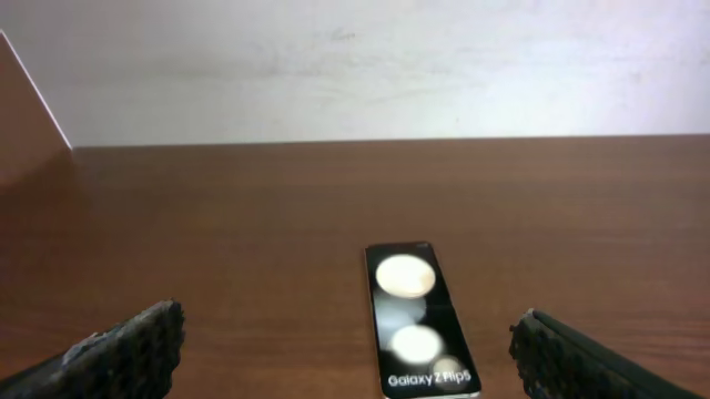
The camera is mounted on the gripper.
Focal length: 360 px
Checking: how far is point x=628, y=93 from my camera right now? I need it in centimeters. 56.5 centimeters
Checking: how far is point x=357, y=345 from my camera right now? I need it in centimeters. 28.8 centimeters
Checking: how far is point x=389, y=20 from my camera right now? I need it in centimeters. 52.5 centimeters
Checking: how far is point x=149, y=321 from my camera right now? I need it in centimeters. 8.1 centimeters
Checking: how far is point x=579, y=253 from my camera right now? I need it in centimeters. 36.7 centimeters
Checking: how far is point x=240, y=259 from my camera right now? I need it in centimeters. 38.1 centimeters
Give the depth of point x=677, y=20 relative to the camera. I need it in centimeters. 50.6 centimeters
